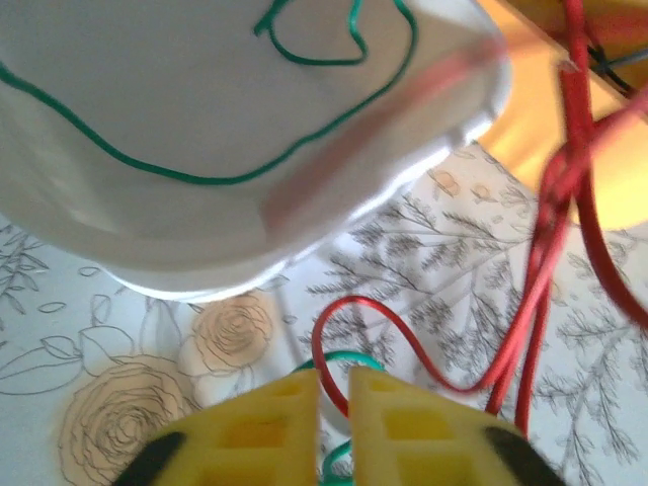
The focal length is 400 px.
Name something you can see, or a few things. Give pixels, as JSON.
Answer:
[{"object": "red cable", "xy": [354, 301]}]

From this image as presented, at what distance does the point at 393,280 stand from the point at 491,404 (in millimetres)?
58

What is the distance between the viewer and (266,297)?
0.478 ft

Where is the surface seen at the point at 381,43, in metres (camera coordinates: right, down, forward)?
(0.025, -0.092, 0.179)

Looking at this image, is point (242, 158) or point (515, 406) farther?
point (242, 158)

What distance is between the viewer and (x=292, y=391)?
82 mm

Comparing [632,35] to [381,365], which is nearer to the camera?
[381,365]

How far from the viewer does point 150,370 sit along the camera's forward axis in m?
0.127

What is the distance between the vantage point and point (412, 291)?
160 mm

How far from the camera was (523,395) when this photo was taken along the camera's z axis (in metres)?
0.147

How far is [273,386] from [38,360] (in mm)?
88

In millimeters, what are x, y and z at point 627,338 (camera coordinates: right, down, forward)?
(133, 42, 172)

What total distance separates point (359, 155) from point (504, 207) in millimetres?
76

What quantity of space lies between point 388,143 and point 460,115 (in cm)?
5.3

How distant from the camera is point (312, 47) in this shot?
207mm

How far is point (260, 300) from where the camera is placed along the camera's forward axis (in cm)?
14.5

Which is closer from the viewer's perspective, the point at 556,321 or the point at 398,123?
the point at 556,321

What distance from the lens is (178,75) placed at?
0.590ft
